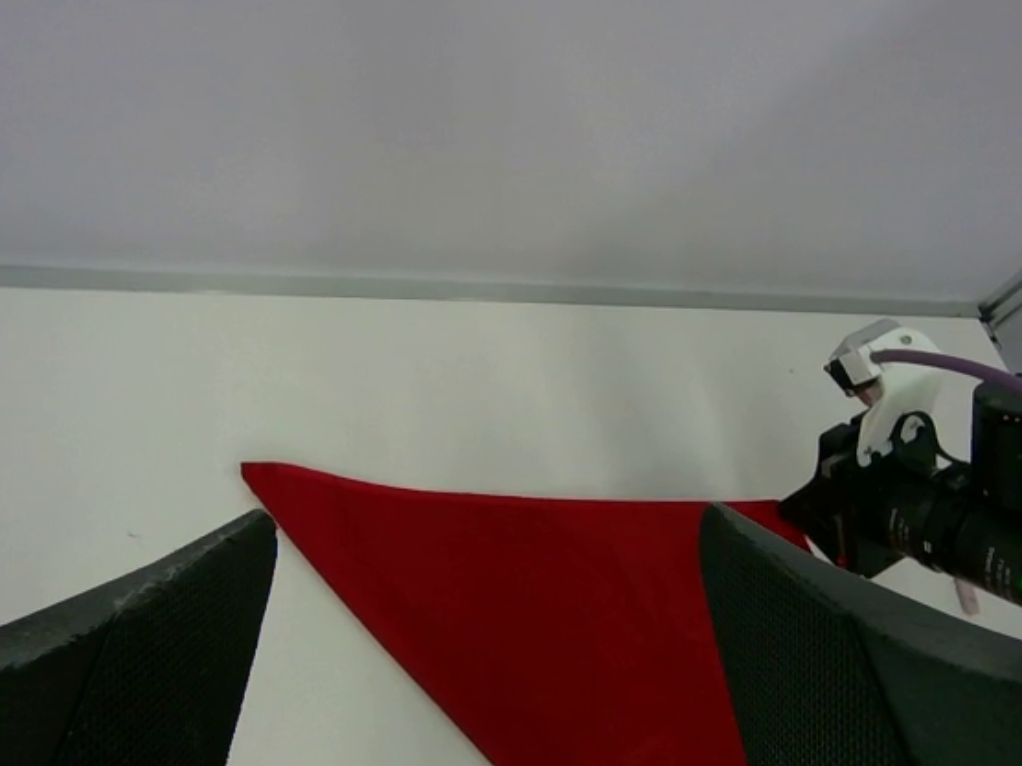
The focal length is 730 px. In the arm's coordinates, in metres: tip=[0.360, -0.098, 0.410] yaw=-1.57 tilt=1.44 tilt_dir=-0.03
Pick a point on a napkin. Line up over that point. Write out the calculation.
Napkin: at (570, 621)
Spot straight below the gripper: (364, 763)
Error right in the picture ≈ 0.150 m
Error up in the picture ≈ 0.103 m
Picture right, in the arm's axes = (cos(yaw), sin(yaw)) = (cos(-1.57), sin(-1.57)) = (0.001, -1.000)
Picture up, in the arm's axes = (-sin(yaw), cos(yaw)) = (1.000, 0.001)
Move = error right × picture right + error up × picture up = 0.150 × (0.001, -1.000) + 0.103 × (1.000, 0.001) = (0.103, -0.150) m
Goal = tip + move = (0.360, -0.098) + (0.103, -0.150) = (0.463, -0.248) m
Length of the move = √(0.103² + (-0.150)²) = 0.182 m
Lined up before the move (within 0.02 m)? 0.182 ≥ 0.02, so no
